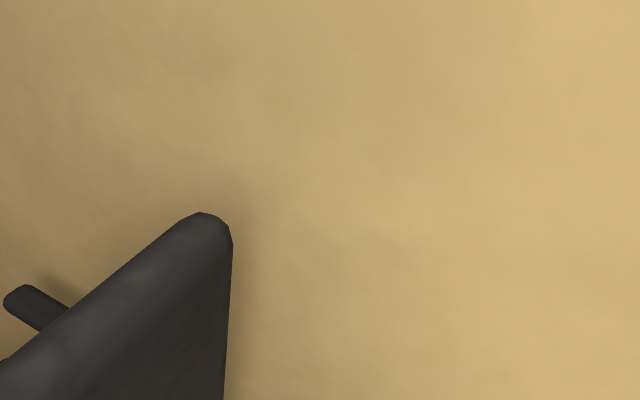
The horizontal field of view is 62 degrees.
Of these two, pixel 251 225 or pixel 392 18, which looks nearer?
pixel 392 18

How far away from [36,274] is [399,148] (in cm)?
88.7

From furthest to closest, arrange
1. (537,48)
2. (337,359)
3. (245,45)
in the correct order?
(337,359), (245,45), (537,48)

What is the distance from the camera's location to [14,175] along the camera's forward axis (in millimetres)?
934

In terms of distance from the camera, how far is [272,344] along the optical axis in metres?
0.82

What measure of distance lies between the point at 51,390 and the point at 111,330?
0.06 meters

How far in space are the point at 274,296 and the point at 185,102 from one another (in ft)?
0.97

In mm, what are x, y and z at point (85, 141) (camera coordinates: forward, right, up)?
(786, -344, 86)

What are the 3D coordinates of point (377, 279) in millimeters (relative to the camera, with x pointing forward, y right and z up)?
(649, 70, -96)

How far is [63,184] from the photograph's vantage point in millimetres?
874

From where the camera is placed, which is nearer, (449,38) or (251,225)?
(449,38)

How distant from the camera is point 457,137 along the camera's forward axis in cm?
50.6

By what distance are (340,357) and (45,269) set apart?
65.6 cm

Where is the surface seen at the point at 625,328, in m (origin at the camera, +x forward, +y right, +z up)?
(0.525, 0.299, -0.126)

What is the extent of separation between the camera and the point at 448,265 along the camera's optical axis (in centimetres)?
58.8

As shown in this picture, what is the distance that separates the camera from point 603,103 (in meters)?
0.43

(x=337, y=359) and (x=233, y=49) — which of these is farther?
(x=337, y=359)

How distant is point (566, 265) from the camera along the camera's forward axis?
20.49 inches

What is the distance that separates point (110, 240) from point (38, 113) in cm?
22.9

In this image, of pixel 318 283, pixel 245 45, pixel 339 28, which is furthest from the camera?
pixel 318 283

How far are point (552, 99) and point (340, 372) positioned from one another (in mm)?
499

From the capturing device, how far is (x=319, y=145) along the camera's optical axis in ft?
1.93

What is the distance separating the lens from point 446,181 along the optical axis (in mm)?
536
